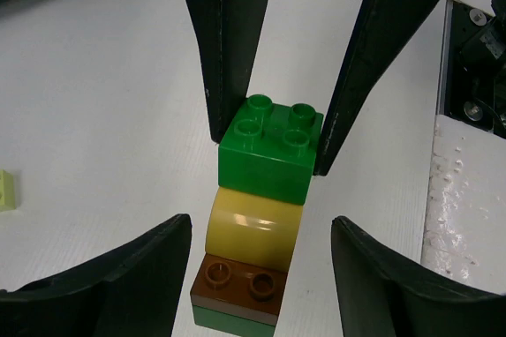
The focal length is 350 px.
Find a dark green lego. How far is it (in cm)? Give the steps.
Position in the image: (269, 142)
Edge pixels: (223, 138), (314, 157)
Apparent size = √((314 - 223)² + (157 - 138)²) = 93 px
Real size ≈ 3.0 cm
Distance = focal length · real size / apparent size = 350 · 3.0 / 93 = 11.3 cm
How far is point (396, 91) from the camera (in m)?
0.436
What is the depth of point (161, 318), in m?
0.111
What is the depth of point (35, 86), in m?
0.329
